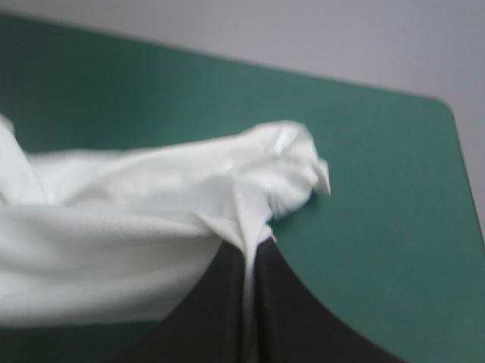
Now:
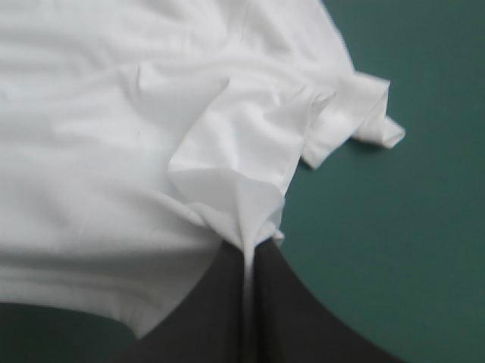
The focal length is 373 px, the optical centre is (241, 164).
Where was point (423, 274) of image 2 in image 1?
[323, 225]
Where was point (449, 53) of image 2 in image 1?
[348, 118]
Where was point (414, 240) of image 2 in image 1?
[319, 207]
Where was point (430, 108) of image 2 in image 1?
[334, 143]
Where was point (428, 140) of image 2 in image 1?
[331, 158]
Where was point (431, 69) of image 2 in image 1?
[336, 125]
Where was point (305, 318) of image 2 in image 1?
on the gripper
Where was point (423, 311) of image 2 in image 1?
[322, 245]
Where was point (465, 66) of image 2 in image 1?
[357, 125]
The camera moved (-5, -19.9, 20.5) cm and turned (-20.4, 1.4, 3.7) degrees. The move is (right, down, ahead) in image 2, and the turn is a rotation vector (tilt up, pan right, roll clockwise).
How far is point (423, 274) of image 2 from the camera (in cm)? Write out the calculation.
Match in image 1: (323, 225)
Lens distortion: small
Corrected for the turn = (323, 225) rotated by (20.4, -1.4, -3.7) degrees = (313, 86)
Parallax in y = 86 - 274 = -188 px
Pixels from centre = 86 - 164 = -78 px
Depth = (focal length * move down - pixels from centre * move ahead) / parallax = (373 * (-19.9) - (-78) * 20.5) / (-188) = (-7422.7 - (-1599)) / (-188) = -5823.7 / (-188) = 31.0 cm
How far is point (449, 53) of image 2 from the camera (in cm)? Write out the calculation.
Match in image 1: (348, 118)
Lens distortion: small
Corrected for the turn = (348, 118) rotated by (20.4, -1.4, -3.7) degrees = (342, -36)
Parallax in x = 342 - 449 = -107 px
Pixels from centre = 342 - 241 = 101 px
Depth = (focal length * move right - pixels from centre * move ahead) / parallax = (373 * (-5) - 101 * 20.5) / (-107) = (-1865 - 2070.5) / (-107) = -3935.5 / (-107) = 36.8 cm
